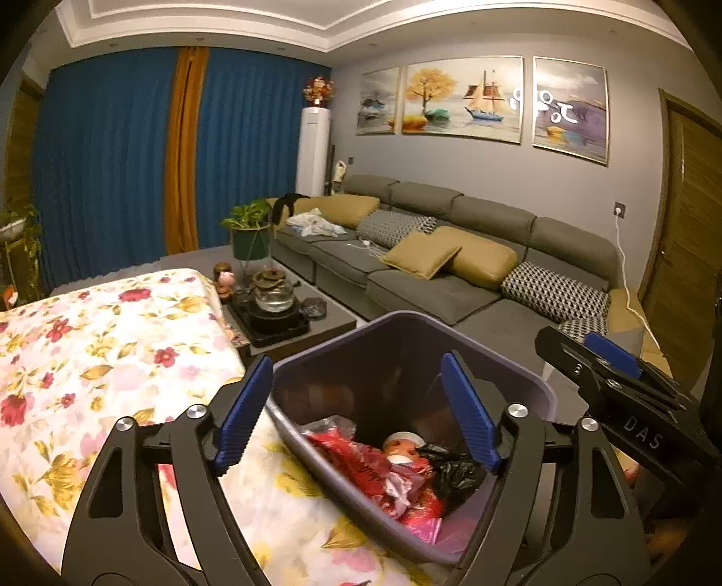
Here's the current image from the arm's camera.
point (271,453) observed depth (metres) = 0.20
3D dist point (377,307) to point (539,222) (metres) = 1.23
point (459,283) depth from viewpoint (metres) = 1.57
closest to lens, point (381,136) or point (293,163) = point (381,136)
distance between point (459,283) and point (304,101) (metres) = 2.90
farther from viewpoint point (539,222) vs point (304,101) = point (304,101)
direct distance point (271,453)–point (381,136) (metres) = 2.94
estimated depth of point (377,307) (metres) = 1.62
